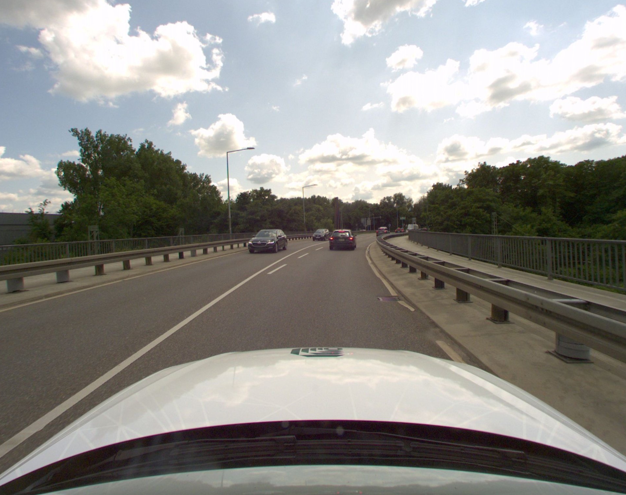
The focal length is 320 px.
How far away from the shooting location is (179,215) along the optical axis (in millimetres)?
57001

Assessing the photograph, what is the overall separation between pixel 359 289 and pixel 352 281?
1.33 metres

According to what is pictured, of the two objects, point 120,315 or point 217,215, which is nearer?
point 120,315

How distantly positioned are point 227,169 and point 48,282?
2148 centimetres

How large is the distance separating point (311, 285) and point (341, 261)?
6.35 m

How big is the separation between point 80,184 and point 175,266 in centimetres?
7225

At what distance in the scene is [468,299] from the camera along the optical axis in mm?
6007

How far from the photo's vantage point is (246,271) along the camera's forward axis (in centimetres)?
1141

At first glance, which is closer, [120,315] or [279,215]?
[120,315]

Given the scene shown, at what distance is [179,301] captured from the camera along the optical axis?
6.75 meters

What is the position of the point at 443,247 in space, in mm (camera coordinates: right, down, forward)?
(6500, 1, 15881)

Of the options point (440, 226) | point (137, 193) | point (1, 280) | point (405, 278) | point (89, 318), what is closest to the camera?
point (89, 318)

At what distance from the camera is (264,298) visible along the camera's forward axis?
711 cm

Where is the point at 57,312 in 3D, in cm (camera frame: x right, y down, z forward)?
(-472, 118, 594)

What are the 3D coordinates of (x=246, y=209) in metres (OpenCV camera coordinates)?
(-10.94, -6.32, 51.92)

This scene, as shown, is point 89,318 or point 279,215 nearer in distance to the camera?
point 89,318

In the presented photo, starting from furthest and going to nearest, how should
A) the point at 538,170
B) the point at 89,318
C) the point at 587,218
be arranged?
the point at 538,170 → the point at 587,218 → the point at 89,318

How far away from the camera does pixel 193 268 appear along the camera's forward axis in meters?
12.5

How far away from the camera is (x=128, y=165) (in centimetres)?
6947

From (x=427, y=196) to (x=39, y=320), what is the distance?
243ft

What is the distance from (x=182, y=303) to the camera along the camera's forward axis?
6.68 metres

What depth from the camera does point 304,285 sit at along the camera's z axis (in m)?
8.64

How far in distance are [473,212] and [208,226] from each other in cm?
5008
